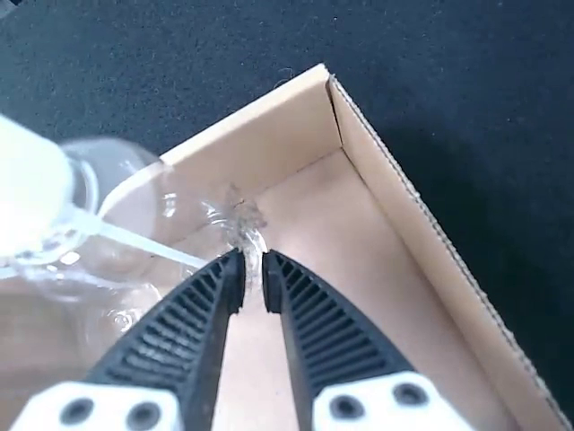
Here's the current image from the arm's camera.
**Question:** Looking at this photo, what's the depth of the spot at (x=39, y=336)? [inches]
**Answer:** 7 inches

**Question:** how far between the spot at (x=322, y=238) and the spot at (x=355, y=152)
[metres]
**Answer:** 0.04 metres

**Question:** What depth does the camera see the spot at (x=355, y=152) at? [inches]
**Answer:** 6 inches

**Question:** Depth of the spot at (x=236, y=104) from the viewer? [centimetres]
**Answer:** 19 centimetres

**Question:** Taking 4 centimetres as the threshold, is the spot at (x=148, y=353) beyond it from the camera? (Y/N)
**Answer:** Y

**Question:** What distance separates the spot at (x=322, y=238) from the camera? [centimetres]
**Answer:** 16 centimetres

